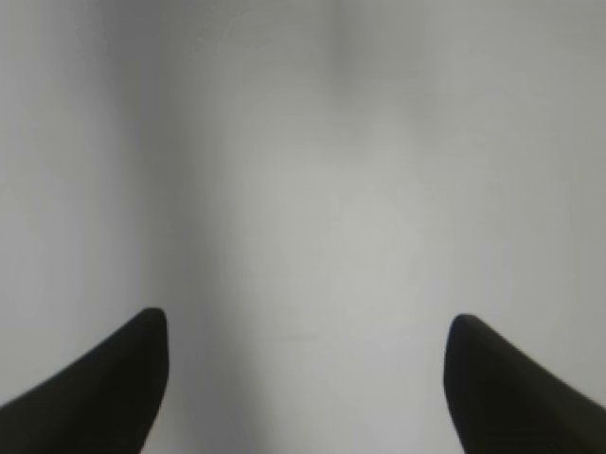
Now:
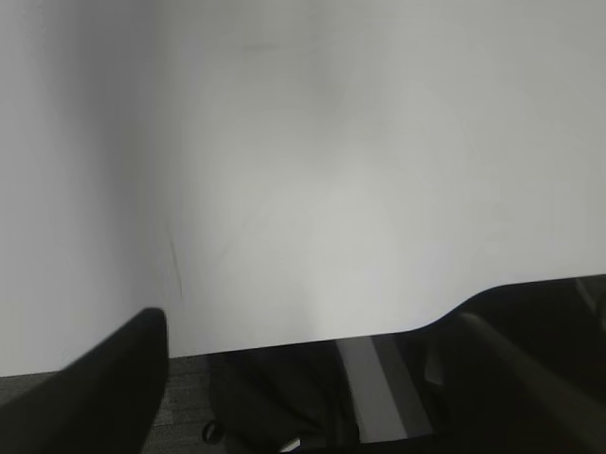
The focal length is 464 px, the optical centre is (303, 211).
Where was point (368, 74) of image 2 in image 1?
[391, 398]
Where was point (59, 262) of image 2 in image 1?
out of view
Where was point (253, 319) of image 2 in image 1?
out of view
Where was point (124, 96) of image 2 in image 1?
[181, 412]
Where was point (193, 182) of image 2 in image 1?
out of view
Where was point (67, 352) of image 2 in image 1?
out of view
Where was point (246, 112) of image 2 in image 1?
[284, 424]
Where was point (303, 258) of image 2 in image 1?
out of view
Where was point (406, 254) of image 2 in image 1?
out of view
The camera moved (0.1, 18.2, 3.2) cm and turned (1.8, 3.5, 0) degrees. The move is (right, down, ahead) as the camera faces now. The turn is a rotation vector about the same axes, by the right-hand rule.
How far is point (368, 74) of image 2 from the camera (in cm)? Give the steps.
Match in image 1: (391, 398)
Lens distortion: small
Without the rotation = (391, 398) rotated by (-1.8, -3.5, 0) degrees = (363, 413)
Shift in y = 413 − 74 = 339 px
Pixels from centre = 413 − 211 = 202 px
Depth = (focal length × move down − pixels from centre × move ahead) ÷ shift = (464 × 18.2 − 202 × 3.2) ÷ 339 = (8444.8 − 646.4) ÷ 339 = 7798.4 ÷ 339 = 23.0 cm
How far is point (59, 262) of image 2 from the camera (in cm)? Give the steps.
Match in image 1: out of view, so can't triangulate
Depth ≈ 24.8 cm
